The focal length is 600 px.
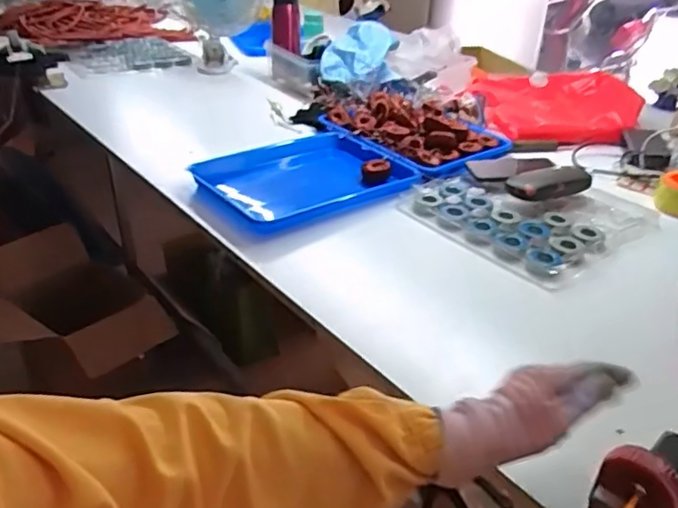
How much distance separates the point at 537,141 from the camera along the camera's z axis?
116.1 cm

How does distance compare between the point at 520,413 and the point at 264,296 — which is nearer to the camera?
the point at 520,413

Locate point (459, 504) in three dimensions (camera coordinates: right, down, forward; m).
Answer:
(0.198, 0.412, 0.978)

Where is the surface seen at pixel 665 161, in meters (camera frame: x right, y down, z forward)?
(0.605, -0.172, 1.091)

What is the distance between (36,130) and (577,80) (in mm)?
1300

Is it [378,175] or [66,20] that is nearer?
[378,175]

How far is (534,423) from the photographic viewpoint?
422mm

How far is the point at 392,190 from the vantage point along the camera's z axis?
95.3 centimetres

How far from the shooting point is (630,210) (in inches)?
36.68

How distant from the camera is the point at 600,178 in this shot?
1.037 meters

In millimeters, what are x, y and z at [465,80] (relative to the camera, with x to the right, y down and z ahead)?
(295, -405, 1386)

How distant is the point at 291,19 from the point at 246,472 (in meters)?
1.287

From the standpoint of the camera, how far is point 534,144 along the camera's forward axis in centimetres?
114.3

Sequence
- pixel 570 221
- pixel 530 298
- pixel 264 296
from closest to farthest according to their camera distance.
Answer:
pixel 530 298 < pixel 570 221 < pixel 264 296

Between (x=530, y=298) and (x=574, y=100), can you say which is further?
(x=574, y=100)

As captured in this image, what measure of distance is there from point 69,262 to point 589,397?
1.444 m

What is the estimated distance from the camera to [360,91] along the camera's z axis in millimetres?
1268

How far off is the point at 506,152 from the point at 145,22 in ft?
4.420

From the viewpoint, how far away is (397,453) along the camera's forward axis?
1.291ft

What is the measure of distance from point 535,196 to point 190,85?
3.114ft

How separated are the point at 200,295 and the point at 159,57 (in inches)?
25.69

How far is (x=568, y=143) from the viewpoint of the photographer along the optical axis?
117.8cm

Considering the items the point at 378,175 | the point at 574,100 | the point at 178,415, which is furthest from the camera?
the point at 574,100
